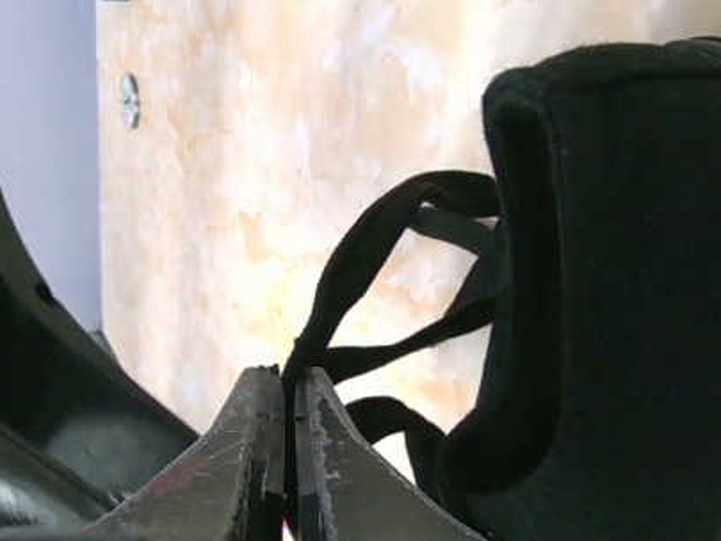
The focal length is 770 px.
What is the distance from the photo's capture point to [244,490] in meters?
0.086

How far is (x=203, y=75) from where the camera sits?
42.9cm

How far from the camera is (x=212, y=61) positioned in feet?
1.366

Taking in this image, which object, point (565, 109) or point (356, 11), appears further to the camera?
point (356, 11)

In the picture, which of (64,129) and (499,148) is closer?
(499,148)

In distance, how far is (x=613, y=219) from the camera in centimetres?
12.5

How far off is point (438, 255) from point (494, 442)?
0.112 meters

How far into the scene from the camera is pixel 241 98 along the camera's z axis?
391mm

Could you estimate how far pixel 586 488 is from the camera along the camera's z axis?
144 mm

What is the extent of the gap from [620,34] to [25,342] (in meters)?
0.180

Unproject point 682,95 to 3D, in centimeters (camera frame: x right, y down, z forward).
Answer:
(5.1, -2.8, 12.7)

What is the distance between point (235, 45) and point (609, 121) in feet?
0.986

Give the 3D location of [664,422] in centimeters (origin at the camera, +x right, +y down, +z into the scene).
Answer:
(5.3, 2.7, 13.9)

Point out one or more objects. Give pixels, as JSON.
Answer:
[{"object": "lace", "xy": [356, 260]}]

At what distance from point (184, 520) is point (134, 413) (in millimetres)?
150

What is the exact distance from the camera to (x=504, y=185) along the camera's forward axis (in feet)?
0.449

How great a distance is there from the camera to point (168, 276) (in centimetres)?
53.4

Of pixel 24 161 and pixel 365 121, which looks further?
pixel 24 161
